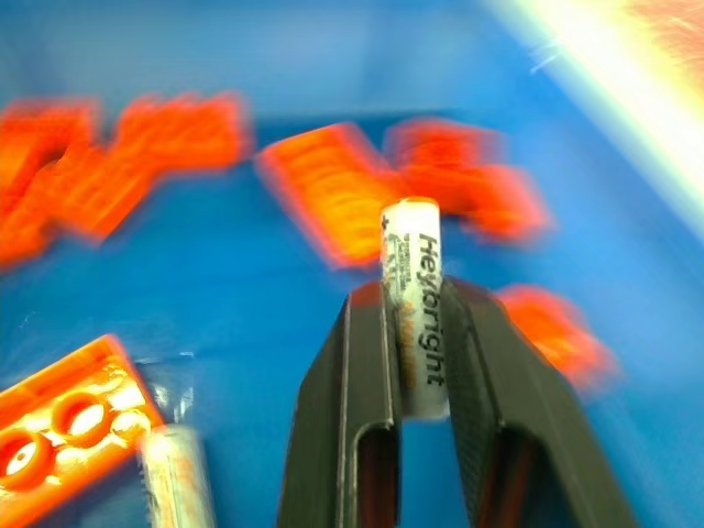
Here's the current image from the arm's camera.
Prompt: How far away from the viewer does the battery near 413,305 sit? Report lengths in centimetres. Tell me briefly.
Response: From the lens, the battery near 413,305 is about 8.9 centimetres away.

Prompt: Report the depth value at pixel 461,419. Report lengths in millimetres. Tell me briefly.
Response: The camera sees pixel 461,419 at a depth of 70 millimetres.

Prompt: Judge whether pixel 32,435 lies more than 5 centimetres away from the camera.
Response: yes

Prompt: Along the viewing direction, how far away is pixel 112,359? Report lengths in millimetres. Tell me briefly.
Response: The estimated depth of pixel 112,359 from the camera is 123 millimetres.

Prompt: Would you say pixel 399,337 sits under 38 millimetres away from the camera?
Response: no

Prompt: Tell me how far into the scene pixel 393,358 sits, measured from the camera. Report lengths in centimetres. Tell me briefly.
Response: From where the picture was taken, pixel 393,358 is about 6.9 centimetres away.

